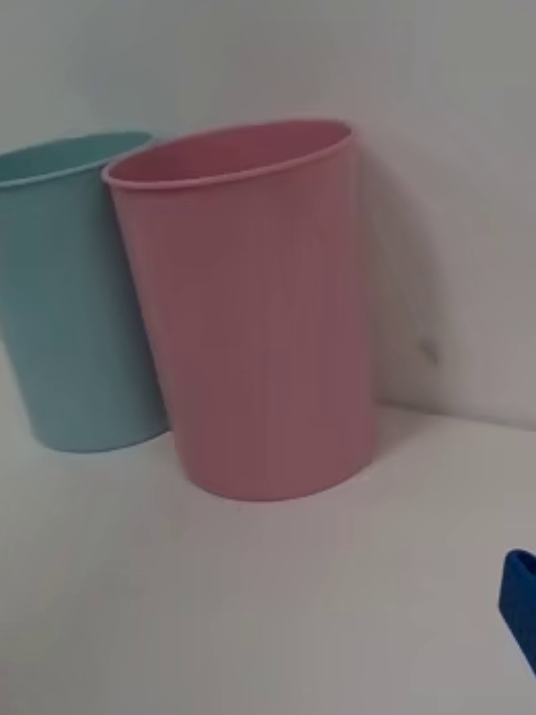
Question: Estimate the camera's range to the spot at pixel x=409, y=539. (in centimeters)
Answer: 49.0 centimeters

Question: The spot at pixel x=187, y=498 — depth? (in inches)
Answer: 22.2 inches

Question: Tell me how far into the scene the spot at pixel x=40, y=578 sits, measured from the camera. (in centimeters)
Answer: 50.3 centimeters

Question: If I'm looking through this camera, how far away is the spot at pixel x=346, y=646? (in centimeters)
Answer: 41.9 centimeters

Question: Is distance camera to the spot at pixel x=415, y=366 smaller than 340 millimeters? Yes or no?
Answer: No

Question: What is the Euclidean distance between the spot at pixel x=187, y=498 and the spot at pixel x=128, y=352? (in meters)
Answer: 0.125 meters

